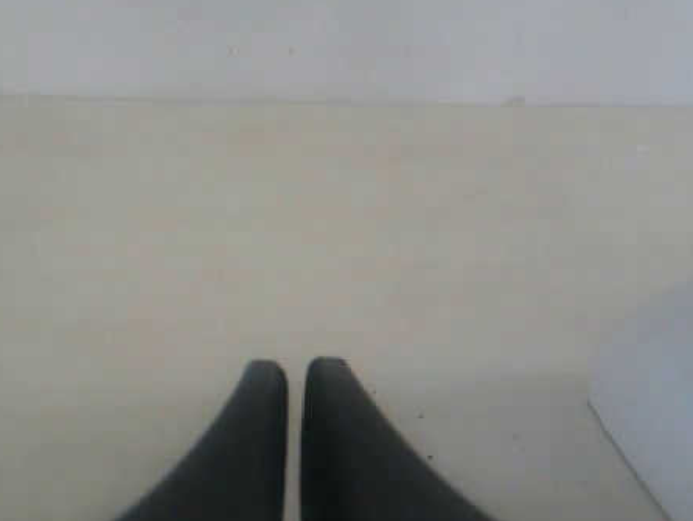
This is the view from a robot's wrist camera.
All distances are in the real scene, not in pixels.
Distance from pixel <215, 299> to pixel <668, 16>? 54cm
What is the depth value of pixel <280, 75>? 68cm
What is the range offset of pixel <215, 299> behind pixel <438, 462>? 8cm
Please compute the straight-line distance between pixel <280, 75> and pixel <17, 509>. 46cm
